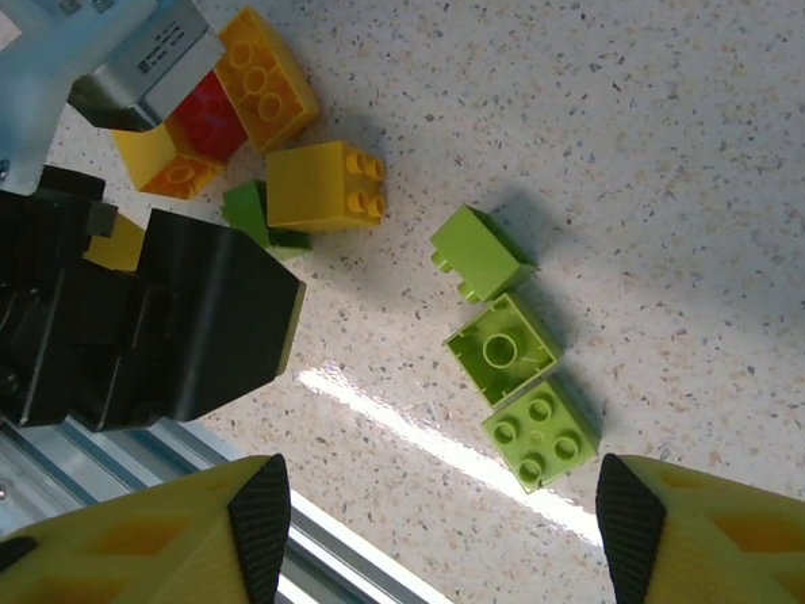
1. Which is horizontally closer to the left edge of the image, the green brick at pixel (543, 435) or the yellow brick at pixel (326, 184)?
The yellow brick.
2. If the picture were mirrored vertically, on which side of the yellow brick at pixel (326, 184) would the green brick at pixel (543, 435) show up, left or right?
Right.
